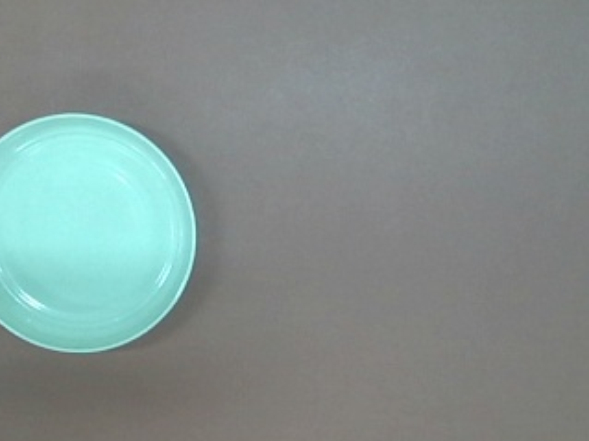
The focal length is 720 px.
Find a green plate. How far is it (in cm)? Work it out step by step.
Position in the image: (74, 233)
Edge pixels: (76, 113), (76, 353)
Size in the image = 353 − 113 = 240 px
True size ≈ 20.0 cm
Distance = focal length × true size / size in the image = 720 × 20.0 / 240 = 60.0 cm
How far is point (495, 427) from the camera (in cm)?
63.9
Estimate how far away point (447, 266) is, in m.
0.617
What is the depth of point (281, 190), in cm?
60.8
